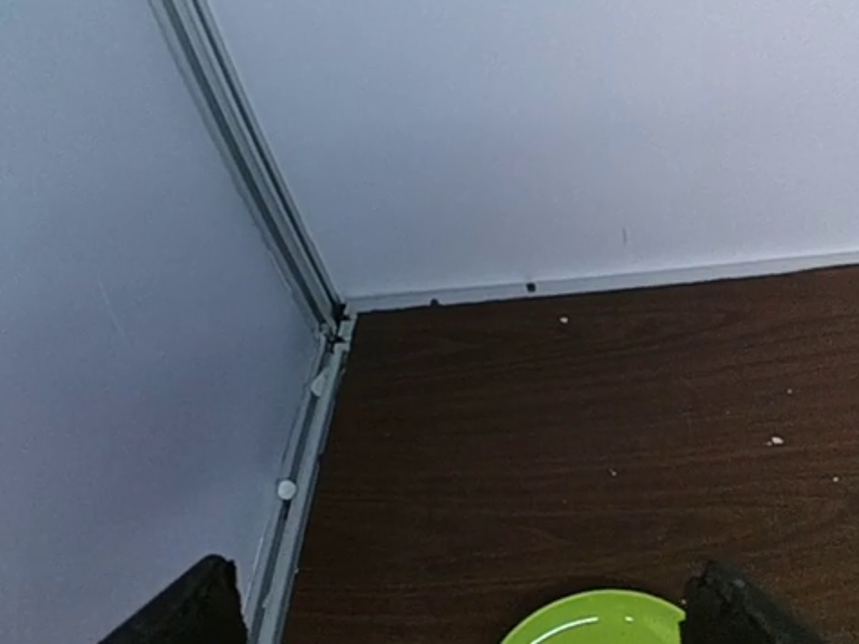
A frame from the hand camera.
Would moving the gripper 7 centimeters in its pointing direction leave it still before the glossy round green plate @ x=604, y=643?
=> Yes.
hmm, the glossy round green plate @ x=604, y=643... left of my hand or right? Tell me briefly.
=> Right, judging by the image.
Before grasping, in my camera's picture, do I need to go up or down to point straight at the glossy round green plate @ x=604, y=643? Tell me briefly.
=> The answer is down.
